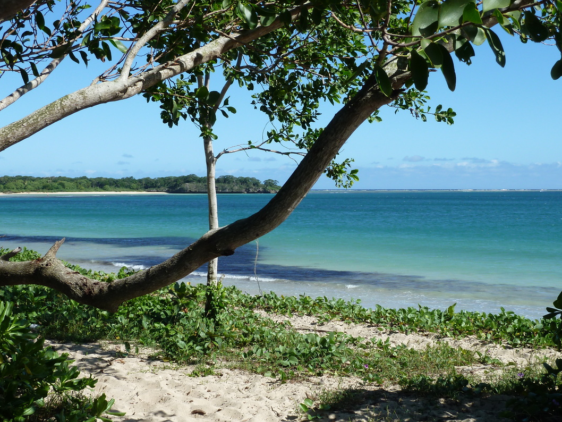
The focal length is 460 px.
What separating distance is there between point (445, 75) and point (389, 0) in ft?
2.06

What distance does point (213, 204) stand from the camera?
7.83m

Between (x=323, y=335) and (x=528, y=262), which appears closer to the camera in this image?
(x=323, y=335)

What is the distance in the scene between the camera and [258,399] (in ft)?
14.0

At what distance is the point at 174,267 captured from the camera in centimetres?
246

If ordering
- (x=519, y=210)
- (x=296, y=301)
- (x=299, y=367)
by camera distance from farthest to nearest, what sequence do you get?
1. (x=519, y=210)
2. (x=296, y=301)
3. (x=299, y=367)

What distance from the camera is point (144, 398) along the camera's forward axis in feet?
13.9

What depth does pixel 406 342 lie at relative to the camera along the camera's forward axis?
6.38m

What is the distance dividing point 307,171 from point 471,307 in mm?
10029

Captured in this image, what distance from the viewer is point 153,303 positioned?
6.64m

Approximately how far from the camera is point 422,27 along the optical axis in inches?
51.4

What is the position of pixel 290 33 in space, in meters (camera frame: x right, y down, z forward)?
(0.11, -2.08, 5.45)

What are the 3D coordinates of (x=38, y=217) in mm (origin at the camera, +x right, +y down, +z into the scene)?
(-26957, 754, 51969)

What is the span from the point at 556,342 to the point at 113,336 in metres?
4.98

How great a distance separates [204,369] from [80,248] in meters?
21.2

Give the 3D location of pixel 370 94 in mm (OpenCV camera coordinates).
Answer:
(416, -541, 2156)

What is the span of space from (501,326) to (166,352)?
189 inches

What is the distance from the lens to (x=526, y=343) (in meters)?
6.02

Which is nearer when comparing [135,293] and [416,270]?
[135,293]

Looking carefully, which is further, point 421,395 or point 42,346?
point 421,395

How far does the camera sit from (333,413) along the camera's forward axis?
12.9 feet

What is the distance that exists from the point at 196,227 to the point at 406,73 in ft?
124

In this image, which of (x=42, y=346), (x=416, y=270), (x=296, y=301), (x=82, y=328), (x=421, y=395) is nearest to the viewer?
(x=42, y=346)
